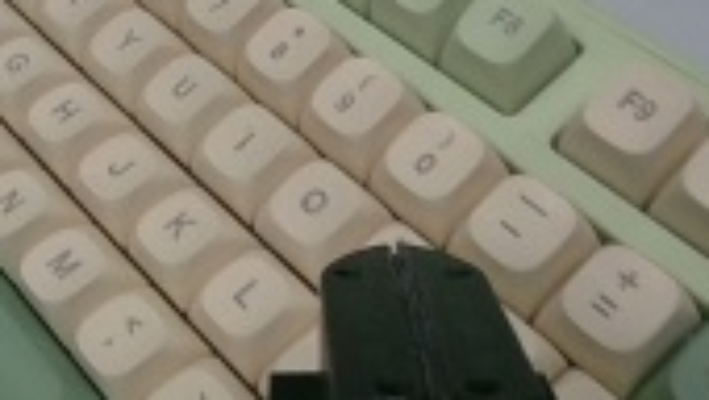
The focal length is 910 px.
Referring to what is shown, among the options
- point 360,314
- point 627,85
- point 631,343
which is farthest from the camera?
point 627,85

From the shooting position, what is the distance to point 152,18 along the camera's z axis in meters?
0.18

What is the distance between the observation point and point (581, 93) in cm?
16.0

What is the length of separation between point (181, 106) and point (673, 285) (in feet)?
0.30

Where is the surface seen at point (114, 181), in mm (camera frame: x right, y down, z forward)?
(-43, -3, 162)

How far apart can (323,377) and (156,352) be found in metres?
0.06

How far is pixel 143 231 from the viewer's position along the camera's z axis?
15.5 cm

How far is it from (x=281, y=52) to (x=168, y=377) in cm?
6.4

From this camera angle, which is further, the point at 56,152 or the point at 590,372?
the point at 56,152

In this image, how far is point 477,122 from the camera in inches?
6.33

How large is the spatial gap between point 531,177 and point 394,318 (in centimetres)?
6.1

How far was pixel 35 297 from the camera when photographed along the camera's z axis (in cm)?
15.2

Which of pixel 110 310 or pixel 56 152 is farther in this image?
pixel 56 152

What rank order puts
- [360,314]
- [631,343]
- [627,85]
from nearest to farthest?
[360,314] → [631,343] → [627,85]

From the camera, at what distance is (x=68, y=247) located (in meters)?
0.16

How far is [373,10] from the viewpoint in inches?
6.94

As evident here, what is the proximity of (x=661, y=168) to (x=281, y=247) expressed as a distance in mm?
62

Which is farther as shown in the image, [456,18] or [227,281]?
[456,18]

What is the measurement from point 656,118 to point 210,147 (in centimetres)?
7.5

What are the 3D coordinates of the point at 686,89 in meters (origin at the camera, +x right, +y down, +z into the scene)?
(0.052, -0.017, 0.146)

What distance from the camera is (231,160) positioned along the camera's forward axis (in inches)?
6.31

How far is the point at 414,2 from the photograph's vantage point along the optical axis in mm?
168

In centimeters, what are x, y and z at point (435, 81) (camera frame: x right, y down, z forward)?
(1.4, -2.1, 16.7)
